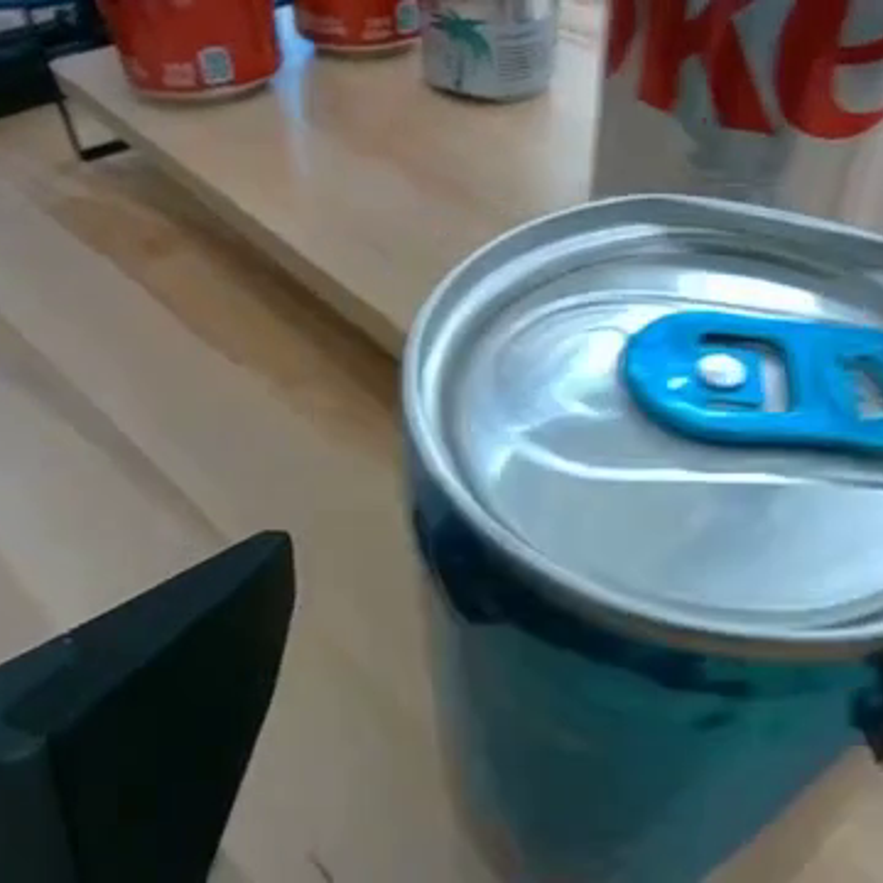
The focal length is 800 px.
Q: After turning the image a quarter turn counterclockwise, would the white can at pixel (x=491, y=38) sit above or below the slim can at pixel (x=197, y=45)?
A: above
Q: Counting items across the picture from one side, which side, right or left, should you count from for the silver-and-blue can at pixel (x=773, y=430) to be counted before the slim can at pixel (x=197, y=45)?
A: right
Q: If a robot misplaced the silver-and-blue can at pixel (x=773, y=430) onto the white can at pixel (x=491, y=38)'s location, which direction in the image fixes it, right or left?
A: right
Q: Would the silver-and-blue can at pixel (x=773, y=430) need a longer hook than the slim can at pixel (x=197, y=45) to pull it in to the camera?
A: no
